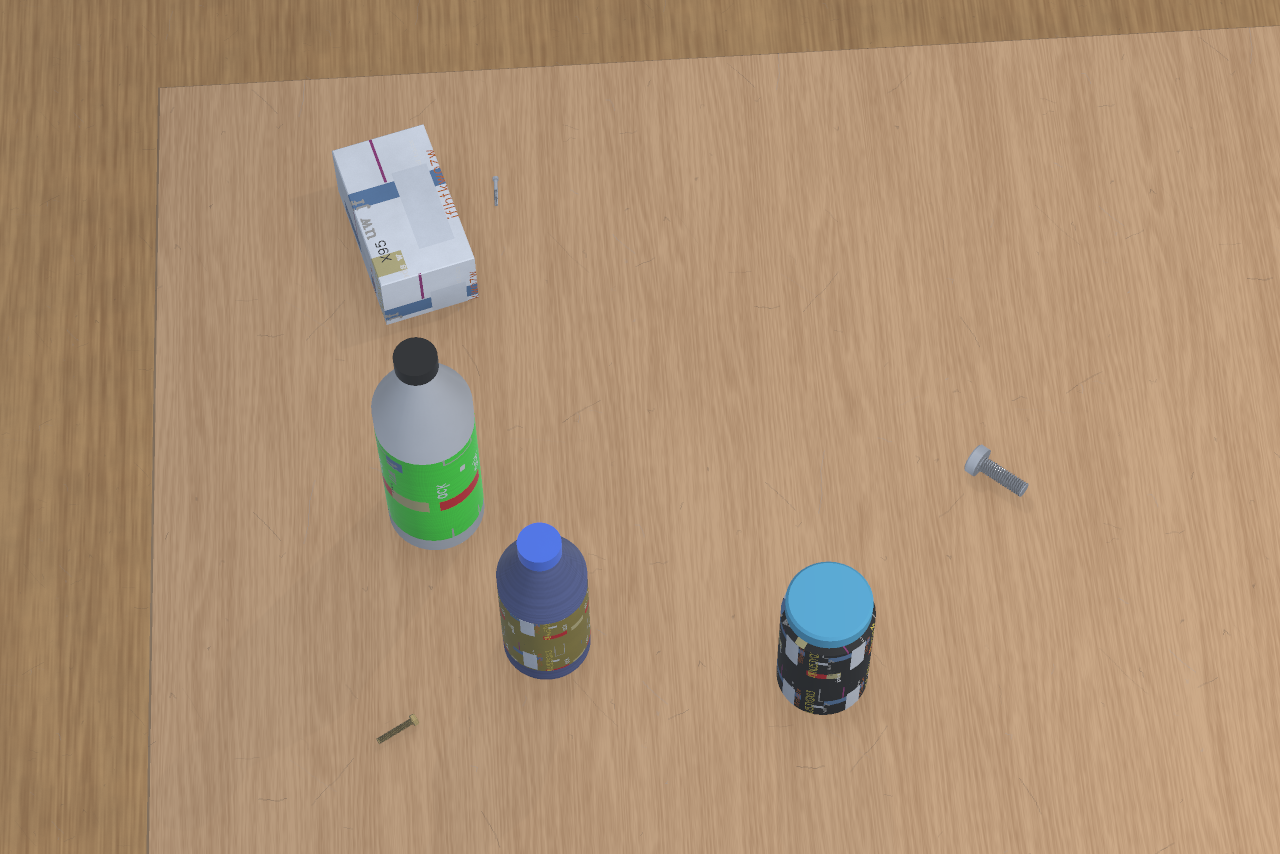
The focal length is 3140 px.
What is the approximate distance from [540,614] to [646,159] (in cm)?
45.7

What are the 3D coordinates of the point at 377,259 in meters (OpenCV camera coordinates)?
(-0.193, -0.123, 2.310)

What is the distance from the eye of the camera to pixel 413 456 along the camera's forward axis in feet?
7.001

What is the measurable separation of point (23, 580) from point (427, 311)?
1035 millimetres

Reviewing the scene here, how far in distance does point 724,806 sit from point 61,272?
1495 millimetres

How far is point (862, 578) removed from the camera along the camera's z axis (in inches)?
82.92

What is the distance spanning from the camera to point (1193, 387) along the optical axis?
231.7 centimetres

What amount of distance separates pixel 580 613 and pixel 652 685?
0.095 metres

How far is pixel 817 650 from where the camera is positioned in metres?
2.100

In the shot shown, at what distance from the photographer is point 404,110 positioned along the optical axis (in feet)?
8.014

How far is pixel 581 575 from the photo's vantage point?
6.963ft

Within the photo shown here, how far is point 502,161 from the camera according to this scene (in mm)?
2419

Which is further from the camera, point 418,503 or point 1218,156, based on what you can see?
point 1218,156

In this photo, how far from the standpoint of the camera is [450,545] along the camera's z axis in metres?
2.256

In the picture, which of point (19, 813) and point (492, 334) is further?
point (19, 813)

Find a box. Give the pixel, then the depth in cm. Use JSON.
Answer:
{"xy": [405, 224], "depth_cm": 232.5}

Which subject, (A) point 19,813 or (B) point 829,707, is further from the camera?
(A) point 19,813

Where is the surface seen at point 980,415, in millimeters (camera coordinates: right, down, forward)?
(251, -8, 2308)
